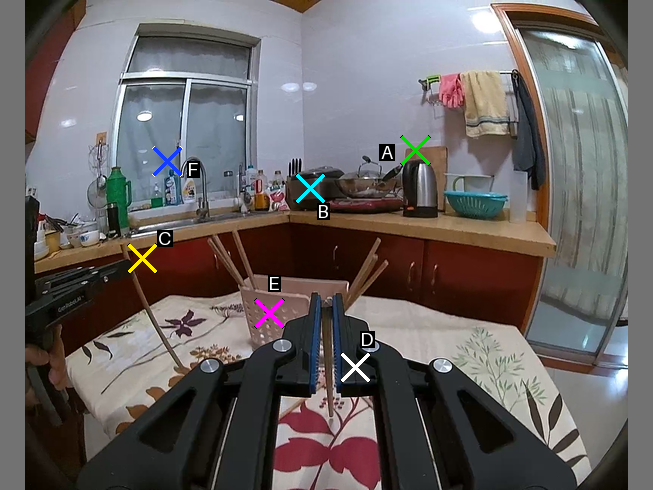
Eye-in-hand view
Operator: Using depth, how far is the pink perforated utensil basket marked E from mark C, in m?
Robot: My estimate is 0.70 m.
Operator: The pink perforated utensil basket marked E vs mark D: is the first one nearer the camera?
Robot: nope
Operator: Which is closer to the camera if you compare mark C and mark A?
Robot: The closer one is mark C.
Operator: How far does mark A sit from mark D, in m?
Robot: Roughly 1.32 m.
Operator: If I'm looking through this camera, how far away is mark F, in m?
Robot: 1.28 m, roughly.
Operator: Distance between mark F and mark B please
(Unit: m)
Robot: About 1.08 m.
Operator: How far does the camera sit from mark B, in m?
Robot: Somewhere near 1.24 m.
